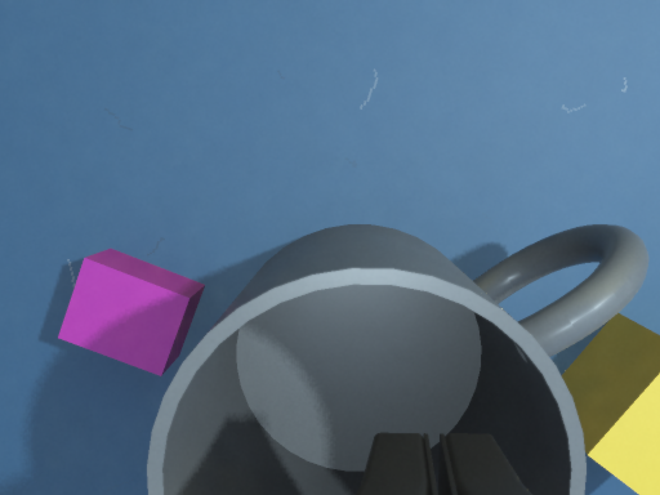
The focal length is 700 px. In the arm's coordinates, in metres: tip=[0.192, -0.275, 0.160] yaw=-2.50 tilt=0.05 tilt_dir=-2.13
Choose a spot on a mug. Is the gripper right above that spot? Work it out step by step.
Mug: at (359, 377)
Going straight down, the gripper lands at: (397, 355)
Offset right in the image ≈ -0.012 m
Offset up in the image ≈ -0.008 m
Image right, in the arm's axes = (cos(yaw), sin(yaw)) = (cos(-2.50), sin(-2.50)) = (-0.801, -0.598)
Image up, in the arm's axes = (-sin(yaw), cos(yaw)) = (0.598, -0.801)
Move = offset right · image right + offset up · image up = -0.012 · (-0.801, -0.598) + (-0.008) · (0.598, -0.801) = (0.005, 0.014) m
Goal = tip + move = (0.192, -0.275) + (0.005, 0.014) = (0.197, -0.261) m
Distance to move = √(0.005² + 0.014²) = 0.015 m
Lined up (within 0.02 m)? 0.015 < 0.02, so yes
